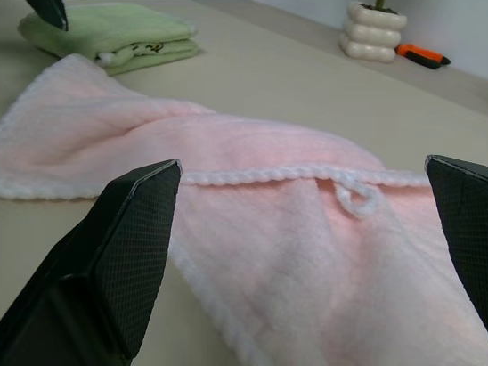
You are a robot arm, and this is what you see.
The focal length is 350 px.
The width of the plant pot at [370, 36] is 9.7 cm.
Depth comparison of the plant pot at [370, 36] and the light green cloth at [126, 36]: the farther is the plant pot.
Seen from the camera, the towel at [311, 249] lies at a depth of 19.8 cm.
